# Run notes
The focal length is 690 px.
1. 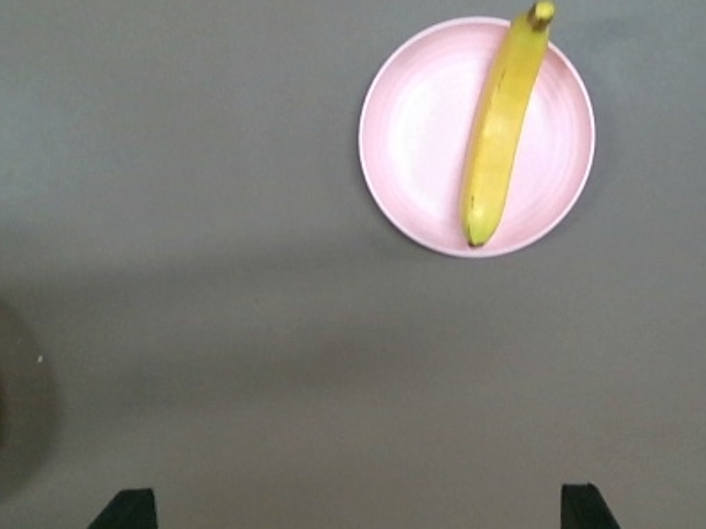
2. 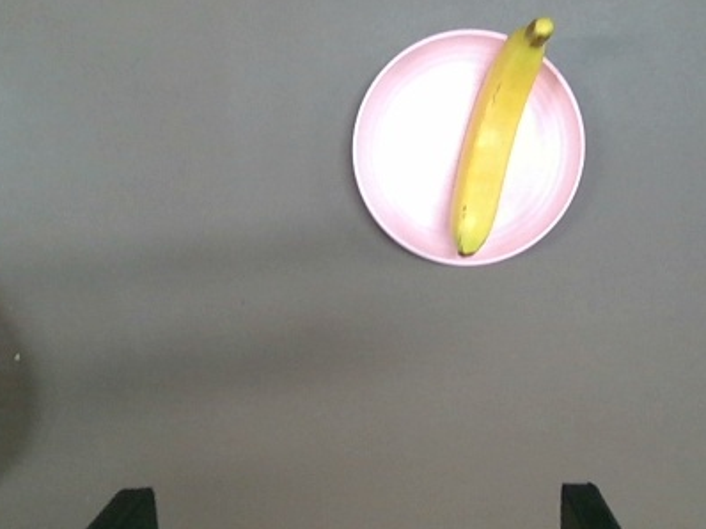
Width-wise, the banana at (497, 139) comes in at 0.04 metres.
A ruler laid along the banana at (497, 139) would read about 0.18 metres.
